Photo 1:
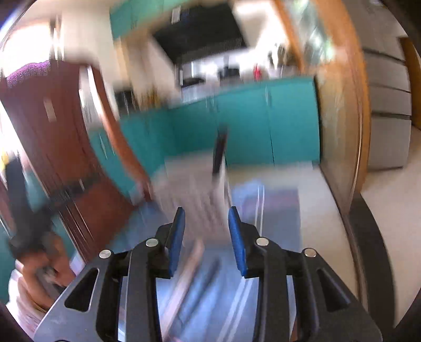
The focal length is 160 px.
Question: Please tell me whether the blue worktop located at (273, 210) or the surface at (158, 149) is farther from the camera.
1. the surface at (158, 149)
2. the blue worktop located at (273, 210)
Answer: 1

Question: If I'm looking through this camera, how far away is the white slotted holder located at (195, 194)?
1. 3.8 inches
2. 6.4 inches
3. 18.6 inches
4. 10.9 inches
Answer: 4

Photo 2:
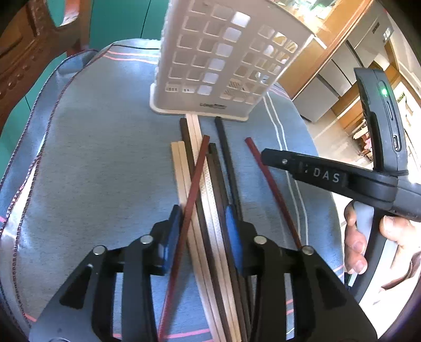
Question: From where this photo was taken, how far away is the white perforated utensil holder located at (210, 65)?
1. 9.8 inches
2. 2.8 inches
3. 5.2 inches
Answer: 3

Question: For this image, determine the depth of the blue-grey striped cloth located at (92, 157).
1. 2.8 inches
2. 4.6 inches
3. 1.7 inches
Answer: 2

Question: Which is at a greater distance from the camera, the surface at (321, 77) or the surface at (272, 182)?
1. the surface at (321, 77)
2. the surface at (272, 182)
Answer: 1

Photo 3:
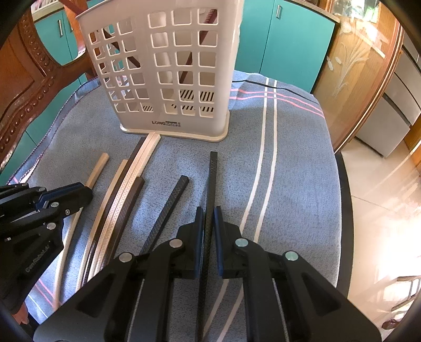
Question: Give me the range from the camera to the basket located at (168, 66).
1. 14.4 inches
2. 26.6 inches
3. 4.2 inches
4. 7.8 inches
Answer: 3

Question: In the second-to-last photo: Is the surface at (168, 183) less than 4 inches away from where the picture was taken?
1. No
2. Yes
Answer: 1

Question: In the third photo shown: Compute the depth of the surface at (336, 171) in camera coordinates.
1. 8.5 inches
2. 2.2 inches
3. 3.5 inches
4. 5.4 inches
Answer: 4

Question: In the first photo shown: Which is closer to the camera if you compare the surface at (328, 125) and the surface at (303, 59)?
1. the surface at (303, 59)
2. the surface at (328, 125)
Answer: 2

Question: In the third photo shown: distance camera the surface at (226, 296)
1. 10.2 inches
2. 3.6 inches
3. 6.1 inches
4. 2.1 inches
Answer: 2

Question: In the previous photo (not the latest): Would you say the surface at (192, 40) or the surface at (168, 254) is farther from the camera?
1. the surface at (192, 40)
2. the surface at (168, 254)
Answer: 1

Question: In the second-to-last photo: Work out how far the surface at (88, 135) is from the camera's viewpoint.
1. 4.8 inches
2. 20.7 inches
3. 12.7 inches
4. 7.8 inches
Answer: 1

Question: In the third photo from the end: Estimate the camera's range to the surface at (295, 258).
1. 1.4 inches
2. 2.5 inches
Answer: 2

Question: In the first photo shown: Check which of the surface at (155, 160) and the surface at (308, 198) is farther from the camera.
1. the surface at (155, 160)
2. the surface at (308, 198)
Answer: 1

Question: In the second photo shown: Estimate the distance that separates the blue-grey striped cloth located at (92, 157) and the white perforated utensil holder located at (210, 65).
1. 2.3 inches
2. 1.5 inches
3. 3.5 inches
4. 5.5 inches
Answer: 4

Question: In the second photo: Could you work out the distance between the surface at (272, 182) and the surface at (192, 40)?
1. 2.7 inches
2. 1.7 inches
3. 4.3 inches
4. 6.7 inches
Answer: 4

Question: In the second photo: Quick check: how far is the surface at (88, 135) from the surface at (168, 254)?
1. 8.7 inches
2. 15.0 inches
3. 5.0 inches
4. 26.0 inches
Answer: 3

